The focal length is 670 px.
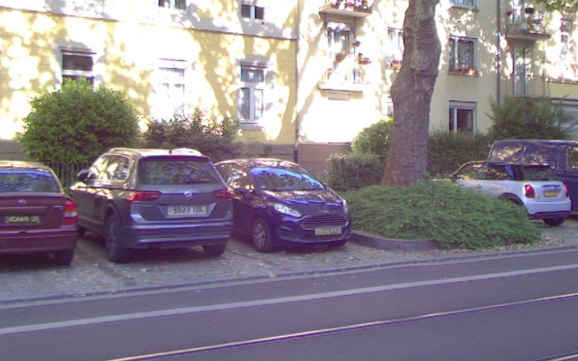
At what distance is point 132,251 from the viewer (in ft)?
34.9

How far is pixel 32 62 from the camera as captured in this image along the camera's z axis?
19955 mm

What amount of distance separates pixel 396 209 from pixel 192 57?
1244cm

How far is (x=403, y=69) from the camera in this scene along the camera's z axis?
44.7 feet

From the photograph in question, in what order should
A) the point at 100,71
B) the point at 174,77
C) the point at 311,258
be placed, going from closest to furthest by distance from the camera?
the point at 311,258 < the point at 100,71 < the point at 174,77

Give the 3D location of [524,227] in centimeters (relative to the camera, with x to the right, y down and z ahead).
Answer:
(448, 85, 1290)

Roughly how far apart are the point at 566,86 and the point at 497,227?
23.6 metres

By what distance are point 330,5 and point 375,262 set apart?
16.6 meters

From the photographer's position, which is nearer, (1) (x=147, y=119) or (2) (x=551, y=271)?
(2) (x=551, y=271)

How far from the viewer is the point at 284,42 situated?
24561 millimetres

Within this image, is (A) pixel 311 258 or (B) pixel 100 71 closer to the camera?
(A) pixel 311 258

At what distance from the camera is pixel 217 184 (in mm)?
10123

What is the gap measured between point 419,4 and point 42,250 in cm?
827

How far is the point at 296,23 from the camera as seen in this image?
24852 mm

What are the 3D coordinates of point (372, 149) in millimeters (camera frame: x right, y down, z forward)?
(2860, -1007, 22753)

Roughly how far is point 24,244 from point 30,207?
0.47 meters

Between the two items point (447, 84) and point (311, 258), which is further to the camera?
point (447, 84)

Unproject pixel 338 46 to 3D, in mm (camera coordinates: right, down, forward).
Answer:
(1830, -4763, 24520)

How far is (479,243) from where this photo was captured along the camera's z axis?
39.4 ft

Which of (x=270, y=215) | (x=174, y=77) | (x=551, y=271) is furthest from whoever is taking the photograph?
(x=174, y=77)

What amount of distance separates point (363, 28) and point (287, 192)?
16.6 metres

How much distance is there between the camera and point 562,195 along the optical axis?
15.3 metres

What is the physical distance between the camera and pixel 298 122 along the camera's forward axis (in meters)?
25.0
